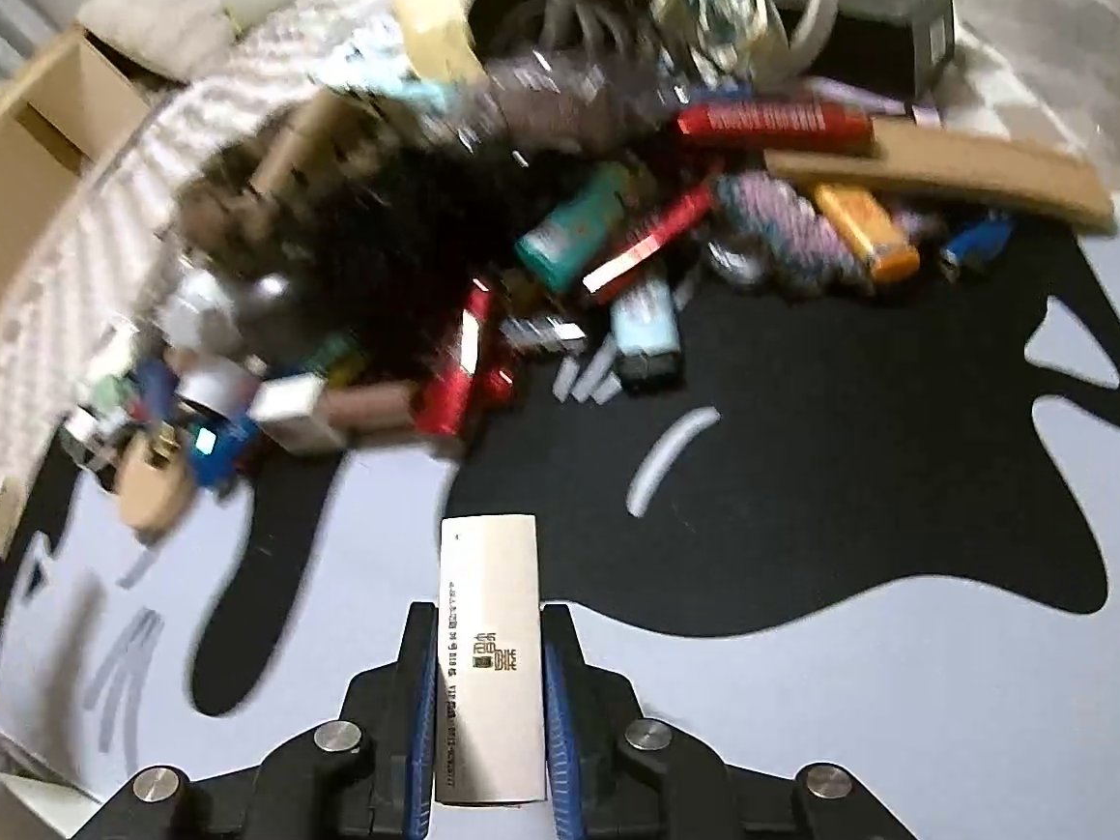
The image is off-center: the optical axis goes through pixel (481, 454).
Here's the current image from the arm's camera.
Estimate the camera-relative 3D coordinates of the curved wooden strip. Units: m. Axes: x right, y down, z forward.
(0.177, -0.117, 0.157)
